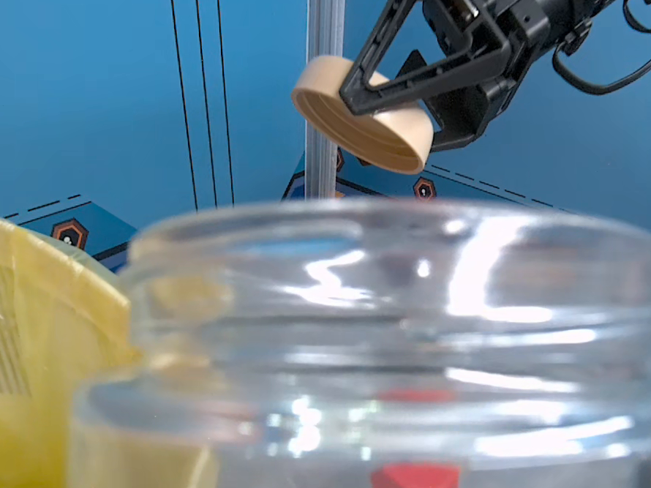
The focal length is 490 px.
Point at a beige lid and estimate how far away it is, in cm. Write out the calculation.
Position in the image: (397, 137)
Endpoints: (300, 76), (428, 155)
Size in pixels = √((428 − 300)² + (155 − 76)²) = 150 px
Physical size ≈ 8.0 cm
Depth = focal length × physical size / size in pixels = 490 × 8.0 / 150 = 26.1 cm
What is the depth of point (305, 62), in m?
0.80
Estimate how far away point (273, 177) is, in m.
0.84
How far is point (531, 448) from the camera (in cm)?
6.2
